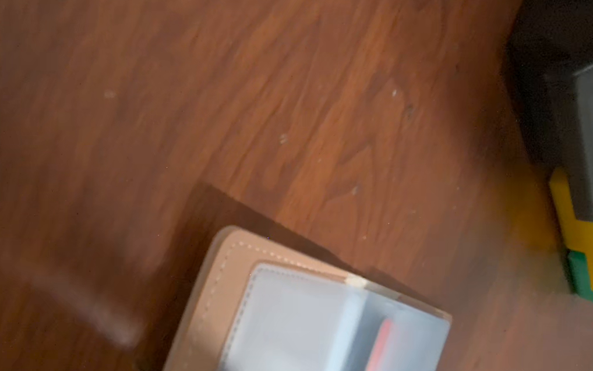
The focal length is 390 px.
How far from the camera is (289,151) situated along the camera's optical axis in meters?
0.11

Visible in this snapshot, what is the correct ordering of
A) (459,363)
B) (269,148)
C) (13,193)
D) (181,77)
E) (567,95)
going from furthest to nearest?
(459,363)
(567,95)
(269,148)
(181,77)
(13,193)

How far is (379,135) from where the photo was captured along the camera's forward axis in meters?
0.14

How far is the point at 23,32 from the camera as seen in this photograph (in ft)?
0.20

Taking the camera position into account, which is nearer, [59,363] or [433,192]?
[59,363]

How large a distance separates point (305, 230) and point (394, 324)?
0.06 m

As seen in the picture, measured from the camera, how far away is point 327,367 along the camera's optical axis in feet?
0.42

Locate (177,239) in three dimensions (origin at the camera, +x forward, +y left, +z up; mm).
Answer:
(89, 29, -12)

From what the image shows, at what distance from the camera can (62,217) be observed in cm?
7.0

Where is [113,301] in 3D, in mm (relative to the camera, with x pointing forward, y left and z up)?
(80, 41, -24)

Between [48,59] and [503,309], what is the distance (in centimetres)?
29.5

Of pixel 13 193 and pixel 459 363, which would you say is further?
pixel 459 363

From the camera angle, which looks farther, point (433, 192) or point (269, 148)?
point (433, 192)

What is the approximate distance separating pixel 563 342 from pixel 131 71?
0.51m

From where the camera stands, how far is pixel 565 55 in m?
0.17

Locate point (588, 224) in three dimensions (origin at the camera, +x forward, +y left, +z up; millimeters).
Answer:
(260, -170, -23)

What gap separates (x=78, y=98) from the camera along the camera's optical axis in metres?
0.07

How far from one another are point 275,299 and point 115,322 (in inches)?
1.67

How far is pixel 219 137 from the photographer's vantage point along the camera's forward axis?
9.4cm

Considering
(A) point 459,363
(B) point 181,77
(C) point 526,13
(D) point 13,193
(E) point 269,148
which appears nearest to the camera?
(D) point 13,193

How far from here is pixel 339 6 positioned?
11.8 centimetres

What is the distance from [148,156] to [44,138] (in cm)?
2.1
